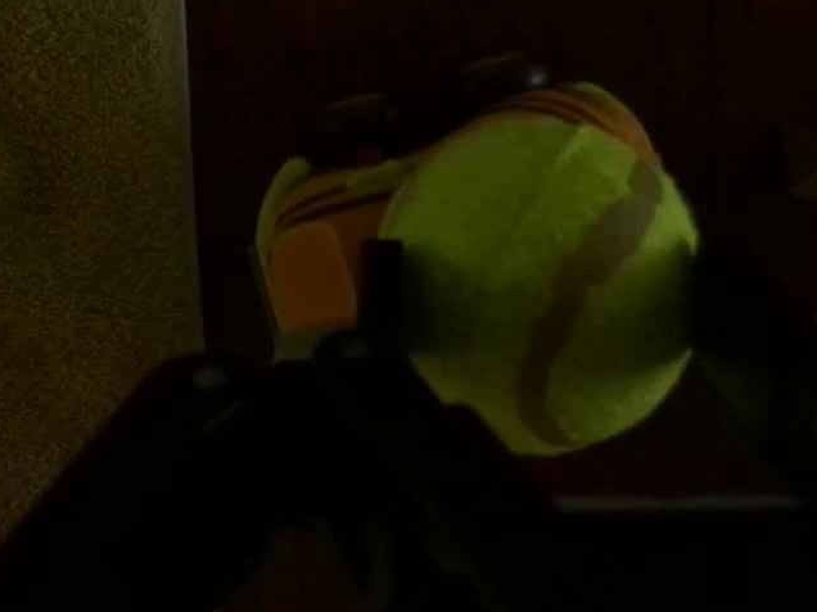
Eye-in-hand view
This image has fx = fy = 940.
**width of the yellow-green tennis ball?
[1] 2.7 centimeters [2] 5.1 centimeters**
2

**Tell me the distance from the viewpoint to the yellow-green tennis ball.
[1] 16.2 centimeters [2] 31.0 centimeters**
1

